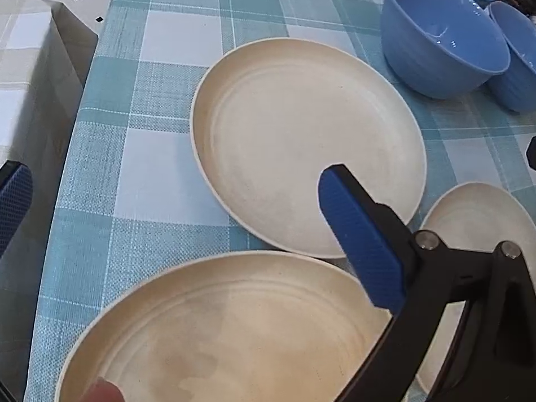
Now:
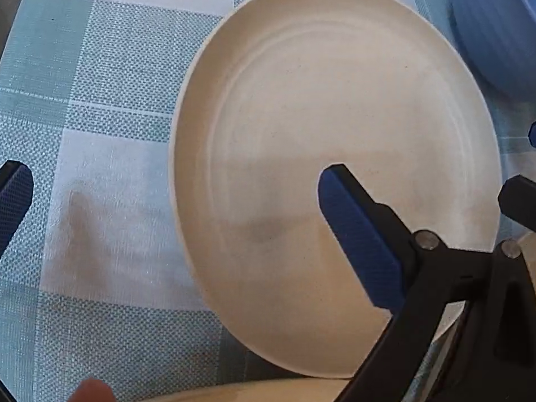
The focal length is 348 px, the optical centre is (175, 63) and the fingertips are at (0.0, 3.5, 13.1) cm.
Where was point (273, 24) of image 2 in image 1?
[244, 68]
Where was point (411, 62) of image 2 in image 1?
[345, 84]
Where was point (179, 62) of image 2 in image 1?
[191, 92]
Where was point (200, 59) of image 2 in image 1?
[199, 91]
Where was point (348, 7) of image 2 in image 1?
[295, 53]
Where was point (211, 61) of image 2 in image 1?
[206, 92]
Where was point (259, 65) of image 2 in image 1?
[237, 91]
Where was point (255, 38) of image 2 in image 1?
[233, 77]
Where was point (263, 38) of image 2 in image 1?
[238, 77]
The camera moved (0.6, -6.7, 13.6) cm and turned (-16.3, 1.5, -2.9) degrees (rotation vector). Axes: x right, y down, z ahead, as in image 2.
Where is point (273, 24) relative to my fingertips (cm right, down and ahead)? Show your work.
Match in image 1: (244, 68)
Lens distortion: small
With the camera's turn undone = (244, 68) rotated by (16.3, -1.5, 2.9) degrees = (239, -30)
Disparity in y = -30 - 24 = -54 px
Pixels from centre = -30 - 63 = -93 px
Depth = (focal length × move down - pixels from centre × move ahead) / disparity = (348 × (-6.7) - (-93) × 13.6) / (-54) = (-2331.6 - (-1264.8)) / (-54) = -1066.8 / (-54) = 19.8 cm
Right of the camera ≈ 5.8 cm
Down from the camera ≈ -2.3 cm
Offset = (right, down, depth) - fingertips = (5.8, -2.3, 19.8) - (0.0, 3.5, 13.1) = (5.8, -5.8, 6.7) cm
Would the fingertips close on that exact spot? no
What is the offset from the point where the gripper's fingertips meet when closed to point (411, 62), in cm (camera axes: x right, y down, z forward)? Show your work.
Match in image 1: (345, 84)
Lens distortion: too large to triangulate
Estimated depth ≈ 21.1 cm
Right of the camera ≈ 17.3 cm
Down from the camera ≈ 0.0 cm
Offset = (right, down, depth) - fingertips = (17.3, 0.0, 21.1) - (0.0, 3.5, 13.1) = (17.3, -3.5, 8.0) cm
Would the fingertips close on that exact spot? no
